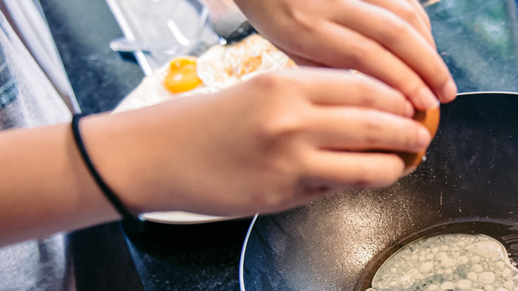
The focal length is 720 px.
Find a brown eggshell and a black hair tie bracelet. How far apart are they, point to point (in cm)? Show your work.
Brown eggshell: pixel (431, 127), depth ≈ 37.0 cm
Black hair tie bracelet: pixel (103, 186), depth ≈ 31.1 cm
Offset in the image plane ≈ 15.1 cm
Depth offset = 37.0 - 31.1 = 5.9 cm
Total distance = √(offset in the image plane² + depth offset²) = √(15.1² + 5.9²) = 16.2 cm
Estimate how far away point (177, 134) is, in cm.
30.5
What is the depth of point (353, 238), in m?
0.513
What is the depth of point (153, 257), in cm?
54.9
